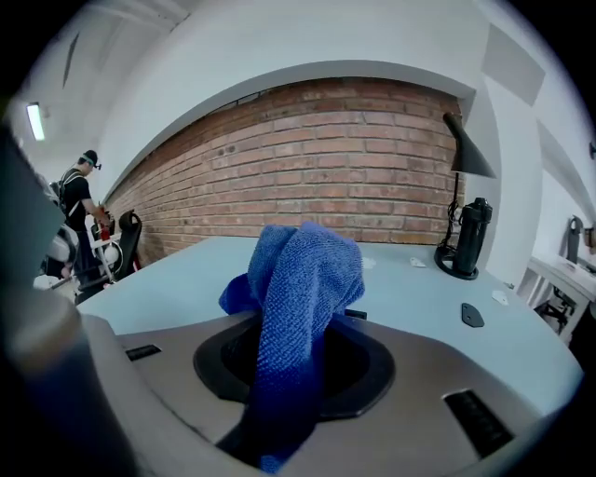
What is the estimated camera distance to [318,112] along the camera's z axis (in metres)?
0.449

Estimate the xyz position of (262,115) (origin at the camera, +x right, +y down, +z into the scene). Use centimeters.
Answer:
(-16.3, -54.6, 50.1)

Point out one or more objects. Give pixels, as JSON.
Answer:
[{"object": "cloth", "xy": [303, 279]}]

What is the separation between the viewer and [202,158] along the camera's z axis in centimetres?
64.0

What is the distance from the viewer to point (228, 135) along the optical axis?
56.6 centimetres

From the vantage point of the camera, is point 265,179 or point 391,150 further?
point 265,179

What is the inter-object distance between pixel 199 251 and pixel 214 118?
2.284 feet

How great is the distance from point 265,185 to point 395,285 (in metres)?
0.593

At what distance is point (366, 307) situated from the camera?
9.29 inches

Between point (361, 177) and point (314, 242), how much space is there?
520mm

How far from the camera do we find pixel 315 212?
1.884 feet

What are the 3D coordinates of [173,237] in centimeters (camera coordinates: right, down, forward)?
(-98.1, -0.3, 89.3)

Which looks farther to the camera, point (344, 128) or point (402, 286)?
point (344, 128)

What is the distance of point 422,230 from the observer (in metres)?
0.475

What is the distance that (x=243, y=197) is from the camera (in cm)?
64.0

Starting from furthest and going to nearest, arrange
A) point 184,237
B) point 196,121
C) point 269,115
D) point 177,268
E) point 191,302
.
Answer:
1. point 184,237
2. point 196,121
3. point 269,115
4. point 177,268
5. point 191,302

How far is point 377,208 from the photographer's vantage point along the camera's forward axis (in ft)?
1.653

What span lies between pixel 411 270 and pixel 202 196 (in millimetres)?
1006
